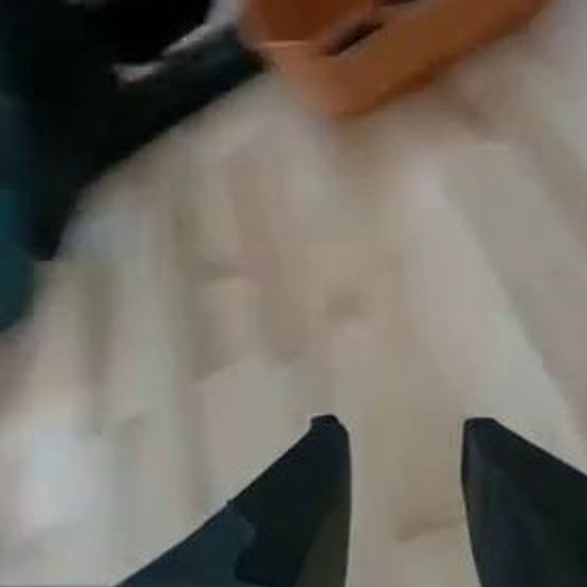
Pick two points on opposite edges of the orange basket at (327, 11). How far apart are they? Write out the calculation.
Physical size ≈ 18.3 cm
Edges: (240, 27), (513, 27)
Apparent size = 513 - 240 = 273 px
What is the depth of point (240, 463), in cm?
37.5
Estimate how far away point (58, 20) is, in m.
0.184
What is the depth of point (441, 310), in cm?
36.8
